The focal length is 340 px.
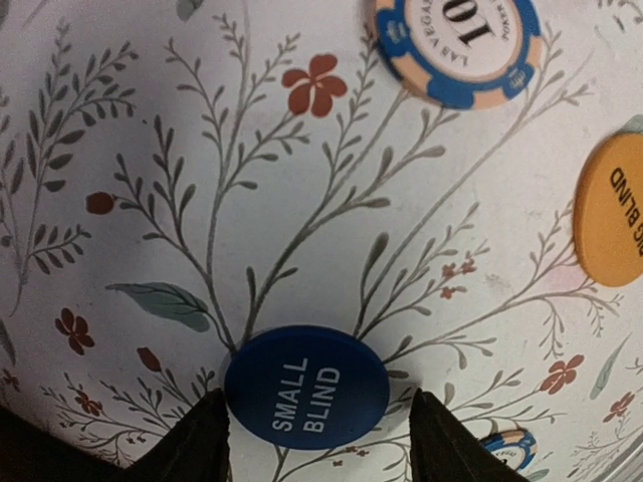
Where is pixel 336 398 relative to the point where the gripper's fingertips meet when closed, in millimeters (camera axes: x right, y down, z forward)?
(5, -5, -1)

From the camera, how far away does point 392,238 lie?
0.263 feet

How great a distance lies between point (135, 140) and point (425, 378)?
0.337 feet

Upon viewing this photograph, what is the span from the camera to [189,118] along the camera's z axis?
0.237 feet

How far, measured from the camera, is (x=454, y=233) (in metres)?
0.080

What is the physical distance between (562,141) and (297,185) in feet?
0.228

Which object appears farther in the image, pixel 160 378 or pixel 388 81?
pixel 160 378

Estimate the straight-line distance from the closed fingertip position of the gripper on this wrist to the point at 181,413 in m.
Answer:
0.048

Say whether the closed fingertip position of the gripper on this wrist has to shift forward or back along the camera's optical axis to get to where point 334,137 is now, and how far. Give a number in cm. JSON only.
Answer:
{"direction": "back", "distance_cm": 2.0}

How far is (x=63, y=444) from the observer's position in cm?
11.1

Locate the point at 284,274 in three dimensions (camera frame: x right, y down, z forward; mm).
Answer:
(-8, 9, 83)

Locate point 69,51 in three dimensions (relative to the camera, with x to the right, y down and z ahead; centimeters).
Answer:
(-6.6, -4.9, 6.6)

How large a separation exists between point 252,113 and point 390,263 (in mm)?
48

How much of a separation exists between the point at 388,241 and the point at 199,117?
0.053 m

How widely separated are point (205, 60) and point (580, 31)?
0.320 ft

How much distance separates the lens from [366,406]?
0.306 ft

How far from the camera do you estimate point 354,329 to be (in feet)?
0.288

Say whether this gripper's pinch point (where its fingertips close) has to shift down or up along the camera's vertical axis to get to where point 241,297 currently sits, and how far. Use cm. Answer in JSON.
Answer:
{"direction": "up", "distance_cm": 3.6}

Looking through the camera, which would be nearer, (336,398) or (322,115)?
(322,115)

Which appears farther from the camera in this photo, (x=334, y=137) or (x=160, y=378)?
(x=160, y=378)

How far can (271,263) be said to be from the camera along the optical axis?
82 millimetres

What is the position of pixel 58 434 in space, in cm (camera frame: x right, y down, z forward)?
(-12.3, 9.4, 11.1)

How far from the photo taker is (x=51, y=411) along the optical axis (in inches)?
4.16

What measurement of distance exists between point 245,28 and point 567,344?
5.20 inches

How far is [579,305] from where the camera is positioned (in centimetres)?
8.6
